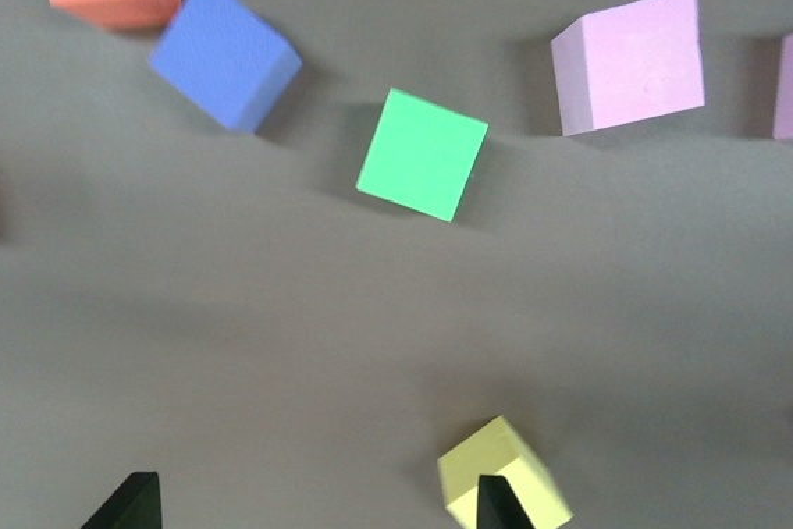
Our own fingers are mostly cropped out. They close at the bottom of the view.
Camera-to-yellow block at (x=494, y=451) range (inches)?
Roughly 15.1 in from the viewpoint.
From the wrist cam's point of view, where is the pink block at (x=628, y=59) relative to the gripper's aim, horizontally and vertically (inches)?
Move the gripper 6.5 in right and 7.3 in up.
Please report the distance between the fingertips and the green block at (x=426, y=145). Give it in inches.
Approximately 8.7 in.
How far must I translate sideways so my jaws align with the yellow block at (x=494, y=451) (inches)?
4.4 in right, more or less.
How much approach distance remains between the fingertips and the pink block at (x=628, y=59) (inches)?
Roughly 5.9 in.
